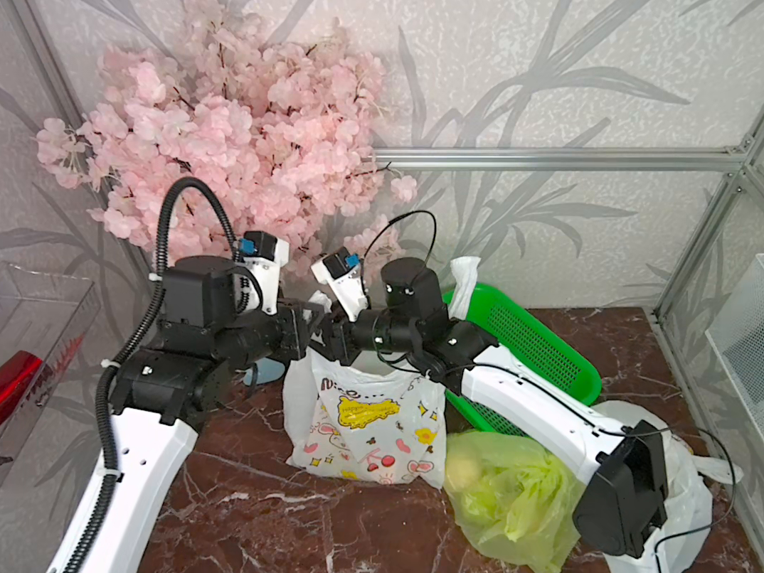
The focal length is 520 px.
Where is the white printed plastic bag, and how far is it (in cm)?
(724, 472), 90.4 cm
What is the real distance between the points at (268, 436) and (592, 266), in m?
0.802
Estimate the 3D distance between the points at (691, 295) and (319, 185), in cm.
89.6
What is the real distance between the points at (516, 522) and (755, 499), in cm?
54.4
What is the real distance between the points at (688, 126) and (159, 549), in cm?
118.4
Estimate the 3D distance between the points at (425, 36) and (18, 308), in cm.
76.1
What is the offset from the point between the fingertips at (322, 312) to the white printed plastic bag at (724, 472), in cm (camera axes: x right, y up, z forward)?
66.7, -25.9, 20.9
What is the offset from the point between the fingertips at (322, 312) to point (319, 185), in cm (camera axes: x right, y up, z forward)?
-1.2, 18.8, 5.9
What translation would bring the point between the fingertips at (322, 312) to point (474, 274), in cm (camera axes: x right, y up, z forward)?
21.1, 5.9, 6.0
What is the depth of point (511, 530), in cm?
74.5
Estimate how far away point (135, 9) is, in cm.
79.7
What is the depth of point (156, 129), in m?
0.566
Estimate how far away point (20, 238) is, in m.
0.804
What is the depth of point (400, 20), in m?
0.812
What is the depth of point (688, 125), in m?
0.939
